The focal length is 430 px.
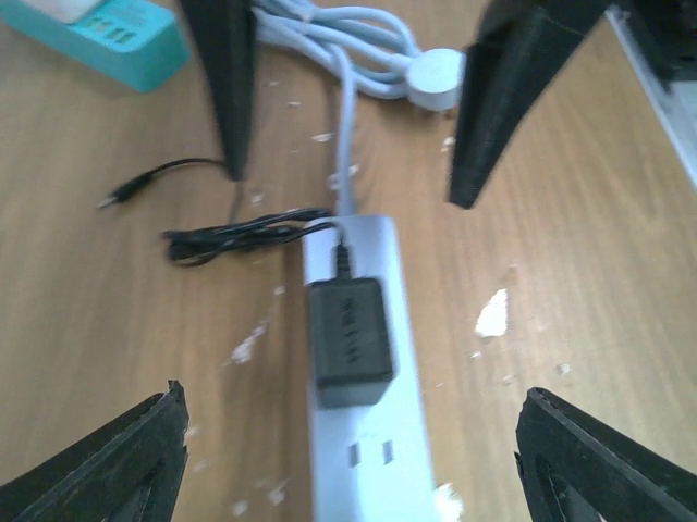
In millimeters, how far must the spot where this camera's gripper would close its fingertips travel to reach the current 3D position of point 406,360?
86

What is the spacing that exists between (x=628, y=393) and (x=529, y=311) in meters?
0.056

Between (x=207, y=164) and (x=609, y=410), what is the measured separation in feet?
0.825

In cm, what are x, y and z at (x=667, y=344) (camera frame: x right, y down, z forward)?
(15.7, 3.8, 20.7)

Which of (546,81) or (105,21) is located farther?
(105,21)

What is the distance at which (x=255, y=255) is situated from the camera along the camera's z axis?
23.2 cm

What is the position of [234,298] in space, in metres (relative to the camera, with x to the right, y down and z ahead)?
(-0.058, 0.017, 0.220)

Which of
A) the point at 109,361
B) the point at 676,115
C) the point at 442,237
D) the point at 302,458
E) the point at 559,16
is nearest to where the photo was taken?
the point at 559,16

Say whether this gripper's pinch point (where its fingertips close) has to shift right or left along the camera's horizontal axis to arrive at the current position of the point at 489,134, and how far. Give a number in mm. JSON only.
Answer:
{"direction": "right", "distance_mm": 42}

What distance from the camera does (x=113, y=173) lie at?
25.9 cm

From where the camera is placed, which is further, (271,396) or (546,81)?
(271,396)

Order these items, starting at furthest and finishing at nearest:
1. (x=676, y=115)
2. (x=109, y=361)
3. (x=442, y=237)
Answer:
(x=676, y=115), (x=442, y=237), (x=109, y=361)

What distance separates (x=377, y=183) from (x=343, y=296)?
0.131 meters

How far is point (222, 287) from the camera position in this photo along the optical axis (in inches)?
8.80

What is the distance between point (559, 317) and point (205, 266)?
0.185 meters

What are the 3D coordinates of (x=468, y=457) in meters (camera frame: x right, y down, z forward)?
(0.053, 0.084, 0.185)

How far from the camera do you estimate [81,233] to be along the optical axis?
24.0 centimetres

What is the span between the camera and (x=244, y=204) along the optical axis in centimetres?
24.7

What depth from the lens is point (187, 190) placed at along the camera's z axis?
9.94 inches

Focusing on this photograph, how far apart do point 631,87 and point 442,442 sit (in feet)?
0.887

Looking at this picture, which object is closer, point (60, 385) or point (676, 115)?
point (60, 385)

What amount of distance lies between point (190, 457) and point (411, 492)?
0.097m

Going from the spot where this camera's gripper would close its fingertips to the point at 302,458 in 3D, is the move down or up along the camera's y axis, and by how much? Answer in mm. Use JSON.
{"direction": "down", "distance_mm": 50}

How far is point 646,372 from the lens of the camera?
201 mm

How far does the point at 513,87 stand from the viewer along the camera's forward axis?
0.394 feet

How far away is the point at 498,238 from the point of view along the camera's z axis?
0.771 ft

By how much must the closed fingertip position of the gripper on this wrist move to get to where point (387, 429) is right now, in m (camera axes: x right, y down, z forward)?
(0.015, 0.029, 0.070)
